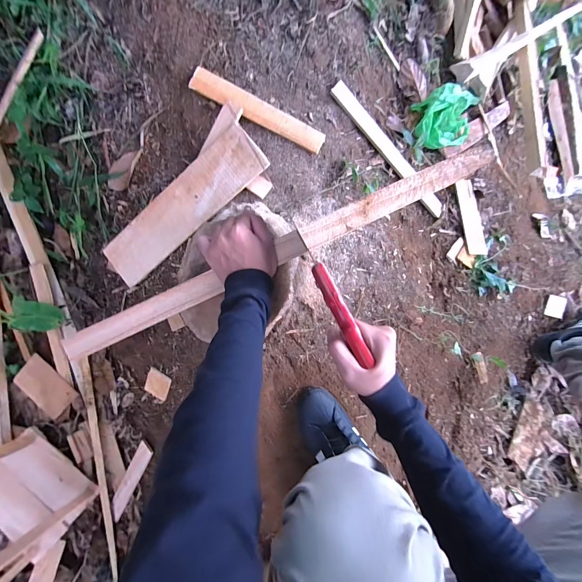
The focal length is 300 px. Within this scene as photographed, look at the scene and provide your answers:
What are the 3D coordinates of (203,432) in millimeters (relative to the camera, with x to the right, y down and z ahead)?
(-67, 108, 223)

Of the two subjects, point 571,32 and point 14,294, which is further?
point 571,32

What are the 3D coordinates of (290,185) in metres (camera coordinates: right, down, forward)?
(-0.002, -0.215, 0.610)

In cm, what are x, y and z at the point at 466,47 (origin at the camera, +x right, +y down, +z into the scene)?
(46.1, -64.3, 79.6)

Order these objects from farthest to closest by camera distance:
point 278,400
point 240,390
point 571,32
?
point 571,32 → point 278,400 → point 240,390

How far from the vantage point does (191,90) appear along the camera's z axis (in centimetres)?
59.9

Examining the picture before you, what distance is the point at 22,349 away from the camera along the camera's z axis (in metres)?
0.78

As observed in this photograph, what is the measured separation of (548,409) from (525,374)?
96 mm

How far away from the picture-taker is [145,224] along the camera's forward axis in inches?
24.19

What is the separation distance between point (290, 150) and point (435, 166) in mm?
301

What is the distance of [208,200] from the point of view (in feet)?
1.94

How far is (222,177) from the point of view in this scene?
584mm

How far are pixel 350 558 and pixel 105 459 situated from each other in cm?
77.4

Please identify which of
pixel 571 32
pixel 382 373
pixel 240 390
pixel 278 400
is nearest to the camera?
pixel 240 390

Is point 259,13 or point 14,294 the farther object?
point 14,294

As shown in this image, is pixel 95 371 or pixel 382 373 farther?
pixel 95 371

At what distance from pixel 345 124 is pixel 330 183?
14.7cm

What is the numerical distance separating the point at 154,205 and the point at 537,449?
107.1 centimetres

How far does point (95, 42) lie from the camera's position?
1.939ft

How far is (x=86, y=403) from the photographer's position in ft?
2.39

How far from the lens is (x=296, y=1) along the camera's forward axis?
2.018 feet

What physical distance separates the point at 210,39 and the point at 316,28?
0.718 ft

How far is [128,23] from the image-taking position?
1.907ft
